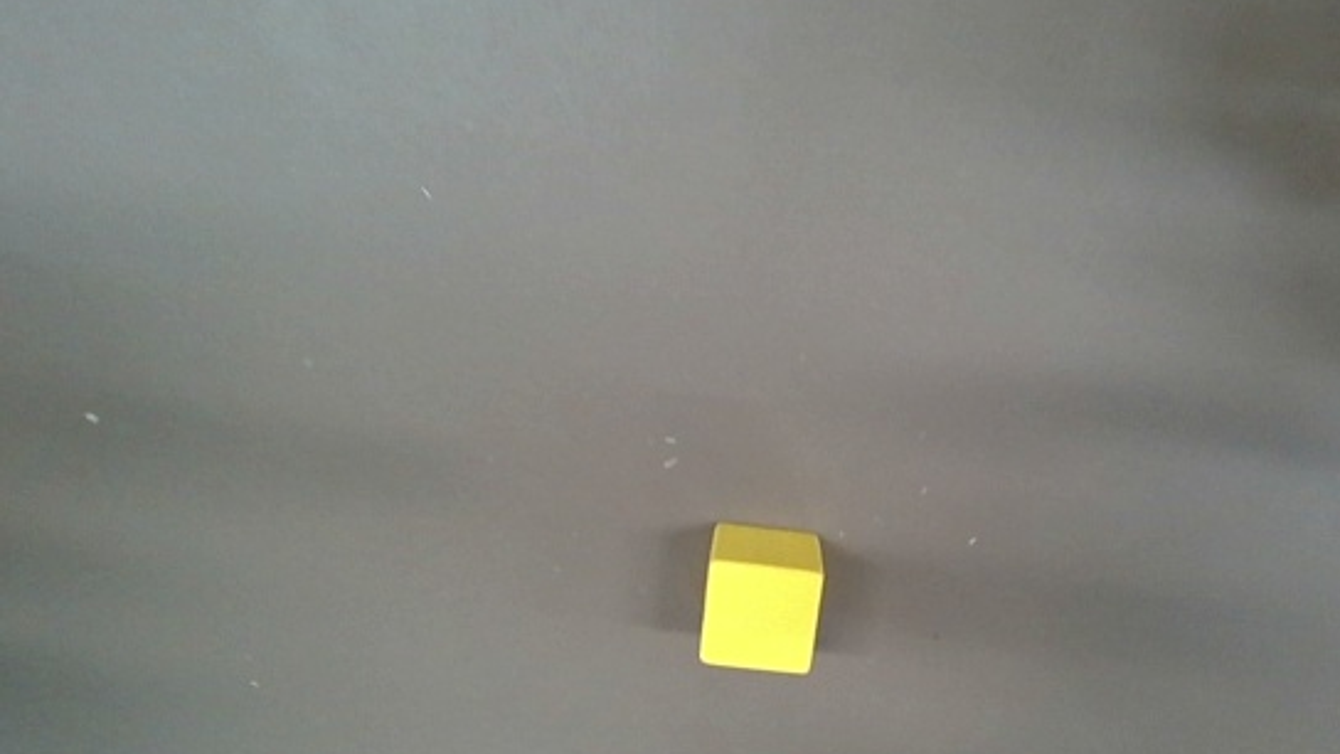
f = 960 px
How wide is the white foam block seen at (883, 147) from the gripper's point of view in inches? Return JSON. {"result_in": null}
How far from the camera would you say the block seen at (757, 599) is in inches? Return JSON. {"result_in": 16.2}
